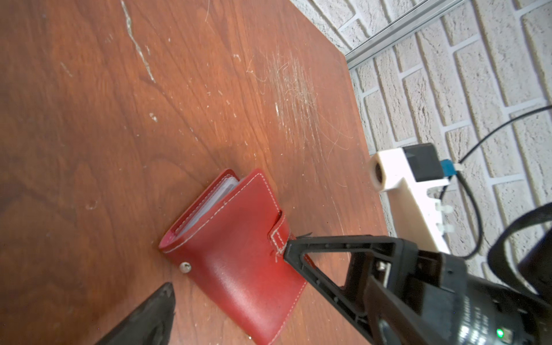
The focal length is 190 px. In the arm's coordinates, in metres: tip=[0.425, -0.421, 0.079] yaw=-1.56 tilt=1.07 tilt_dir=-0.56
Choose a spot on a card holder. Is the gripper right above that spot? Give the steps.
Card holder: pixel (225, 242)
Going straight down, the gripper lands at: (224, 285)
Gap right in the picture ≈ -0.004 m
Gap up in the picture ≈ 0.023 m
Picture right, in the arm's axes = (cos(yaw), sin(yaw)) = (cos(-1.56), sin(-1.56)) = (0.011, -1.000)
Picture up, in the arm's axes = (-sin(yaw), cos(yaw)) = (1.000, 0.011)
Move = gap right × picture right + gap up × picture up = -0.004 × (0.011, -1.000) + 0.023 × (1.000, 0.011) = (0.023, 0.004) m
Goal = tip + move = (0.425, -0.421) + (0.023, 0.004) = (0.448, -0.417) m
Length of the move = √(0.023² + 0.004²) = 0.023 m
Lined up (within 0.02 m)? 0.023 ≥ 0.02, so no
